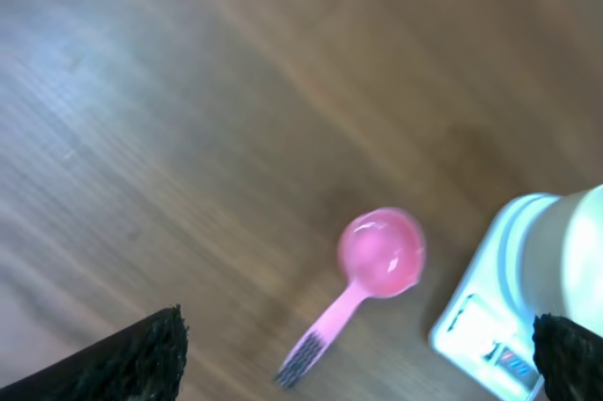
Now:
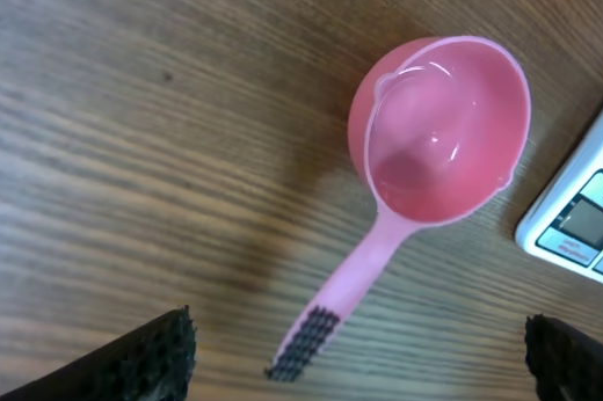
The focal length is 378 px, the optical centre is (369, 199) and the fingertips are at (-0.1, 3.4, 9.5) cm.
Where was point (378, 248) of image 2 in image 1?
[348, 301]
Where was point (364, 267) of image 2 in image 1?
[339, 311]
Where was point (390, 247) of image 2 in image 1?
[354, 303]
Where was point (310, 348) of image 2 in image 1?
[302, 366]
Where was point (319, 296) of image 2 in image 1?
[313, 326]
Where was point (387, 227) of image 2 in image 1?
[355, 290]
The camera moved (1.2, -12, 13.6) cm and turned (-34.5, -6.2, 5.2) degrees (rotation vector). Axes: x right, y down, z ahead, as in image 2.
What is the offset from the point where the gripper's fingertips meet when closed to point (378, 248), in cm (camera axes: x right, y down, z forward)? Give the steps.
Same point in image 1: (348, 301)
Lens distortion: small
With the camera's turn undone = (348, 301) rotated by (34.5, 6.2, -5.2) degrees = (389, 66)
Disparity in y = 66 - 248 = -182 px
Pixels from centre = 66 - 199 = -133 px
Depth = (focal length · move down - pixels from centre · move ahead) / disparity = (378 · (-12) - (-133) · 13.6) / (-182) = (-4536 - (-1808.8)) / (-182) = -2727.2 / (-182) = 15.0 cm
Right of the camera = (x - centre x) · depth / focal length = (378 - 369) · 15.0 / 378 = 0.4 cm
Down from the camera = (y - centre y) · depth / focal length = (248 - 199) · 15.0 / 378 = 1.9 cm
Offset = (right, down, depth) - fingertips = (0.4, 1.9, 15.0) - (-0.1, 3.4, 9.5) = (0.5, -1.5, 5.5) cm
Between the fingers? no
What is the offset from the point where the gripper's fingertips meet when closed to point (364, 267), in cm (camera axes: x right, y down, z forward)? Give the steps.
Same point in image 1: (339, 311)
Lens distortion: small
With the camera's turn undone = (339, 311) rotated by (34.5, 6.2, -5.2) degrees = (381, 77)
Disparity in y = 77 - 267 = -190 px
Pixels from centre = 77 - 199 = -122 px
Depth = (focal length · move down - pixels from centre · move ahead) / disparity = (378 · (-12) - (-122) · 13.6) / (-190) = (-4536 - (-1659.2)) / (-190) = -2876.8 / (-190) = 15.1 cm
Right of the camera = (x - centre x) · depth / focal length = (364 - 369) · 15.1 / 378 = -0.2 cm
Down from the camera = (y - centre y) · depth / focal length = (267 - 199) · 15.1 / 378 = 2.7 cm
Offset = (right, down, depth) - fingertips = (-0.2, 2.7, 15.1) - (-0.1, 3.4, 9.5) = (-0.1, -0.7, 5.6) cm
Between the fingers? no
